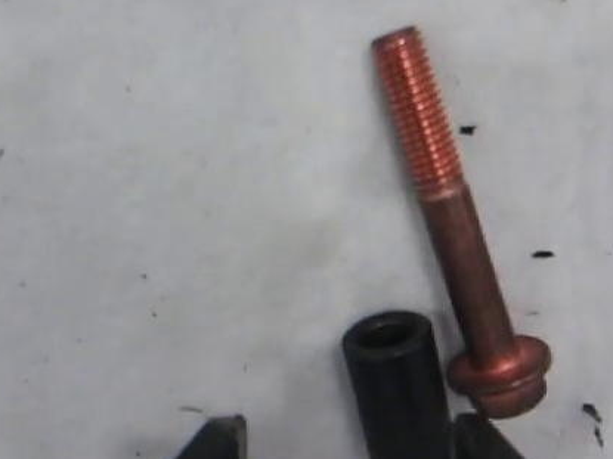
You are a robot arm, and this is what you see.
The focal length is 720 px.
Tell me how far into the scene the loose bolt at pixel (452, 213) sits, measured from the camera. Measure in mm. 132 mm
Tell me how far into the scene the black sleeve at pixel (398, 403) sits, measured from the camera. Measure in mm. 139 mm
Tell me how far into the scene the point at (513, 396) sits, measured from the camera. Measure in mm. 138 mm
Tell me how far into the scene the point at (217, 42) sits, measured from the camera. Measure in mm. 129 mm
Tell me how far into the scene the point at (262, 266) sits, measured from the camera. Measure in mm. 144 mm
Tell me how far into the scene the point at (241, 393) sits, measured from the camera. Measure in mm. 154 mm
